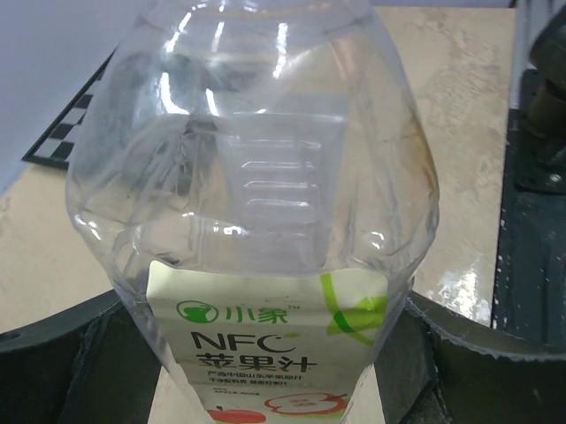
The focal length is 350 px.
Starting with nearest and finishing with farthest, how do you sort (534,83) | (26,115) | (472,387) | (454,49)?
(472,387) < (534,83) < (454,49) < (26,115)

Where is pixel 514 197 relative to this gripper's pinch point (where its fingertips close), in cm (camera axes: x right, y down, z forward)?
(26.2, -4.4, 23.6)

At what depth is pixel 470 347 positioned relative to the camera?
6.6cm

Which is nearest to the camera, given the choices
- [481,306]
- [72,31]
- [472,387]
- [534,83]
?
[472,387]

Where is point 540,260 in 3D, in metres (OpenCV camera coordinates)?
(0.253, 0.045, 0.342)

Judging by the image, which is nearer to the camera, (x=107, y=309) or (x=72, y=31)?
(x=107, y=309)

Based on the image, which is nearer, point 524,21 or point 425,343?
point 425,343

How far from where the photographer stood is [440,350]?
7.3cm

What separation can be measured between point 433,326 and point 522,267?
0.330 meters

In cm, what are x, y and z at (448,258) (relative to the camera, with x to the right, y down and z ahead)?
(17.0, 4.6, 36.5)

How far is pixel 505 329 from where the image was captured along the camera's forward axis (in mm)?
319

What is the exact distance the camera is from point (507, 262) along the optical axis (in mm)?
349

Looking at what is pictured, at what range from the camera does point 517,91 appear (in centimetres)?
46.1

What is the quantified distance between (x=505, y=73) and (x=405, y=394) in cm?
53.8

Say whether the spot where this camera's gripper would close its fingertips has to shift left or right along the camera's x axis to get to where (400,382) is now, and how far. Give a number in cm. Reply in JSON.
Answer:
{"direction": "right", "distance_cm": 4.0}

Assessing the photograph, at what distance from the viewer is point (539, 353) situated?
60 millimetres

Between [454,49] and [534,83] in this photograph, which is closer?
[534,83]

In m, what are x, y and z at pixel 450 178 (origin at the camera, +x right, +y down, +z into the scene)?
(0.195, -0.043, 0.412)

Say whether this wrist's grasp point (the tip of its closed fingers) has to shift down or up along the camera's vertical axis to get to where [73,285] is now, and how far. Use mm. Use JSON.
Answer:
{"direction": "down", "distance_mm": 66}

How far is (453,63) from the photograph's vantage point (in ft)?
1.678

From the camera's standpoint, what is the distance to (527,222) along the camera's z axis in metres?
0.365

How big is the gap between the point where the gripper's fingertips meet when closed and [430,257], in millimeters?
274

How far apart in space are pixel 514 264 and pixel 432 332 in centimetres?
33.2

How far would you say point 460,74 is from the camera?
496 mm

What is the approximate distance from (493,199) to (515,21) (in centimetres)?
34.0

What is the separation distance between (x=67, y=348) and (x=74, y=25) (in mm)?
754

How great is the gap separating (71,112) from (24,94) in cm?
7.5
